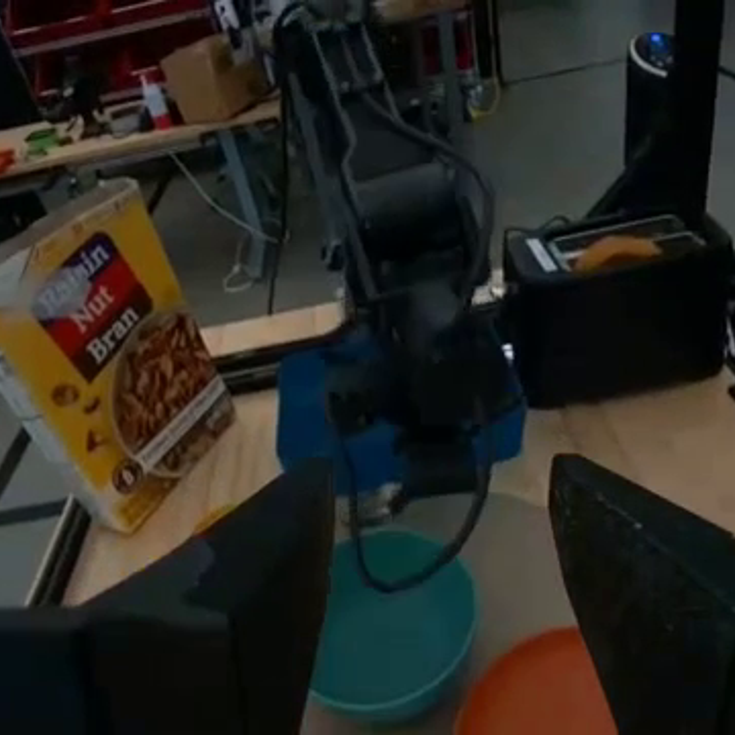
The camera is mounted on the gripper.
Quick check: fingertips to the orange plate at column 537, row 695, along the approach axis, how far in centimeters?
26.5

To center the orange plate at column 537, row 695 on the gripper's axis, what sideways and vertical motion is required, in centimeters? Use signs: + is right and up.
(+9.1, -31.9)

